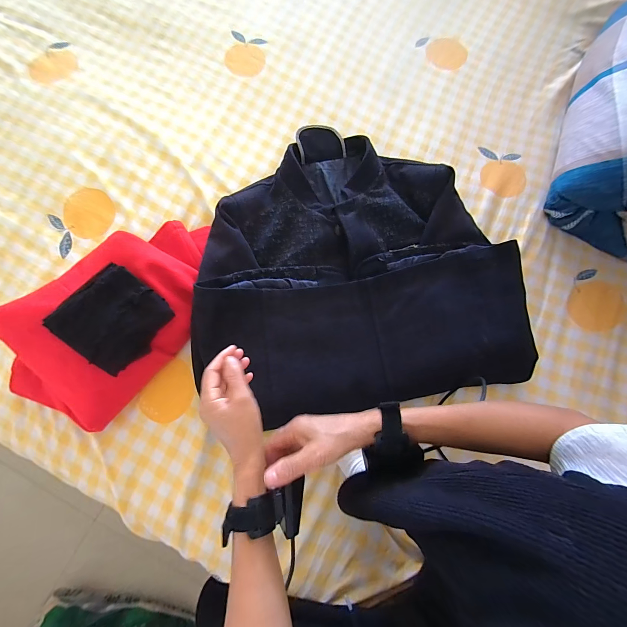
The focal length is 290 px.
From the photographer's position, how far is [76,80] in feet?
2.04

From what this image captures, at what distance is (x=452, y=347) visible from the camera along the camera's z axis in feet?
1.51

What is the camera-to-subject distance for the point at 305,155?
0.57 metres

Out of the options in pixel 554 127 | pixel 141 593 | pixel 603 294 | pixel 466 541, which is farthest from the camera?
pixel 141 593

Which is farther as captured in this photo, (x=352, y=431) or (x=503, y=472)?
(x=352, y=431)

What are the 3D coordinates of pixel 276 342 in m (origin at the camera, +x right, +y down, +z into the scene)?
(-0.061, 0.048, 0.468)

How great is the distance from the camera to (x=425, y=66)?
66.8 centimetres

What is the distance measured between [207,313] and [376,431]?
0.29 meters

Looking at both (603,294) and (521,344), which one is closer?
(521,344)

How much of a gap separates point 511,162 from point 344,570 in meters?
0.80

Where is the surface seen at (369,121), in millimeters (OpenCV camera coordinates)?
(121, -414, 622)

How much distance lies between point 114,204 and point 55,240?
12.5cm

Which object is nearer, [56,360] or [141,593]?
[56,360]

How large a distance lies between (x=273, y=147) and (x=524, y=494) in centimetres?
65.1

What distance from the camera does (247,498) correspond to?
11.54 inches

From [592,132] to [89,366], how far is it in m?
0.92

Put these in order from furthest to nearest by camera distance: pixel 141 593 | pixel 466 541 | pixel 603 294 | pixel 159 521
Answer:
pixel 141 593
pixel 603 294
pixel 159 521
pixel 466 541

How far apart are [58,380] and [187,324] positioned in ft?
0.63

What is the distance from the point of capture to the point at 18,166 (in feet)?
1.86

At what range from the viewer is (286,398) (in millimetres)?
444

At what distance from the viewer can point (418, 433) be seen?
31.1cm

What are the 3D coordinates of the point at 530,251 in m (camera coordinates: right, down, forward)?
(0.416, -0.119, 0.552)

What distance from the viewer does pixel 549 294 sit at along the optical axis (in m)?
0.54
